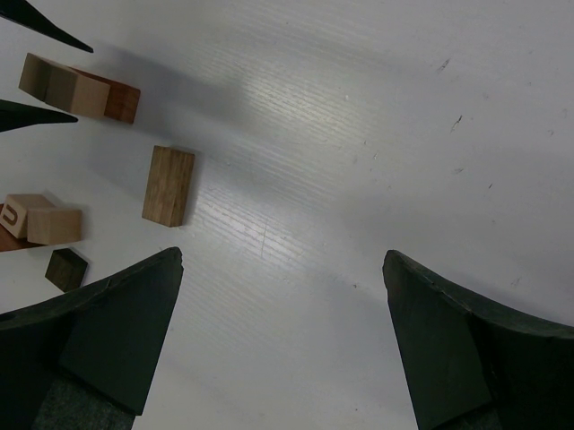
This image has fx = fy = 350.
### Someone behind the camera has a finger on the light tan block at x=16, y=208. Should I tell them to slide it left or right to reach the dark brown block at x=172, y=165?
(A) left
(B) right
B

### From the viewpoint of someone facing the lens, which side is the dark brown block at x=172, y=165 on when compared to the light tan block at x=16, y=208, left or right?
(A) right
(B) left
B

